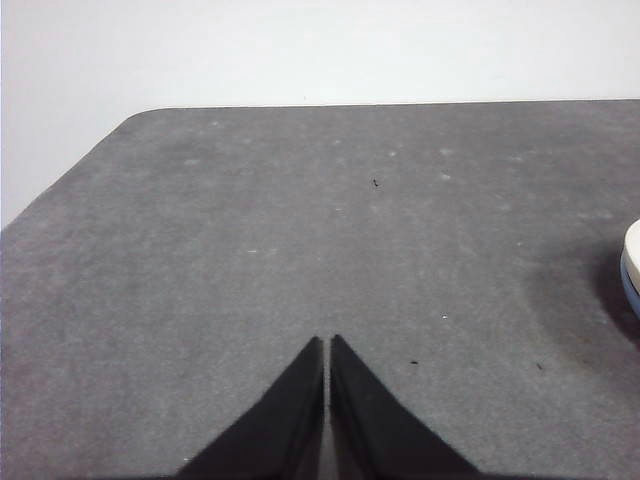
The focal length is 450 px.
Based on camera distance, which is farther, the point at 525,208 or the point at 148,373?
the point at 525,208

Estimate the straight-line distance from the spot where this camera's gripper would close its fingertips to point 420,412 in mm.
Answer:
142

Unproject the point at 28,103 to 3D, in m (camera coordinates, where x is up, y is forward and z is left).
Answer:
(0.207, 0.687, 0.451)

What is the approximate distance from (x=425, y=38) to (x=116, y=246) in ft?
1.674

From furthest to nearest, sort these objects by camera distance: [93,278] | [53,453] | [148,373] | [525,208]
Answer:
[525,208]
[93,278]
[148,373]
[53,453]

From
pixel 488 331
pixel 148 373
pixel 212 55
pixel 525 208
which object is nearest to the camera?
pixel 148 373

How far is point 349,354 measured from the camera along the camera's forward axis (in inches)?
4.30

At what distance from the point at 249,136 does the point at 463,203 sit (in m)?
0.303

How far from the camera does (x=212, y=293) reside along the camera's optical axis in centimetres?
32.6

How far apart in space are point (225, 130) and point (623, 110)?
574 millimetres

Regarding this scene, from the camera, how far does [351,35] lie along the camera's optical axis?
649 millimetres

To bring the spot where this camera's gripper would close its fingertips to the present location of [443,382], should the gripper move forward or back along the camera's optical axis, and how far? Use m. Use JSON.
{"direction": "forward", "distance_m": 0.135}

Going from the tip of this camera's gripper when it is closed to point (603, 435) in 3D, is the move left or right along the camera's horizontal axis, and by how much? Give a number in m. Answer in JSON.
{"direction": "right", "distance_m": 0.138}

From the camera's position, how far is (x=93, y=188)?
47.0cm

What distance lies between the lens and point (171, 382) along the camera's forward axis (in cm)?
26.1

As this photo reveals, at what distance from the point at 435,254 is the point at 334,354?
265mm

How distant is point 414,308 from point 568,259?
0.140m

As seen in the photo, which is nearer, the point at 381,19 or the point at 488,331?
the point at 488,331

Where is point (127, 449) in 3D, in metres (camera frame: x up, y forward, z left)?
(-0.104, 0.226, 0.099)

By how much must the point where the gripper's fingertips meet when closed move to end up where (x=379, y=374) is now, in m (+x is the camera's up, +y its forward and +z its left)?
(-0.048, 0.140, -0.029)

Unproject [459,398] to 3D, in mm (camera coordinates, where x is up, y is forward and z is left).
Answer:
(-86, 249, -72)

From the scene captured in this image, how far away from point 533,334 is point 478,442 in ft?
0.303

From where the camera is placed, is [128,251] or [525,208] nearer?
[128,251]

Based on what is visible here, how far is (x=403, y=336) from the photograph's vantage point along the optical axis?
0.289 m

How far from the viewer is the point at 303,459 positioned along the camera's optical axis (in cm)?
8.9

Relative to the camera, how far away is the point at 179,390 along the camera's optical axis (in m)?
0.256

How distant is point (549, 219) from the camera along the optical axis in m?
0.409
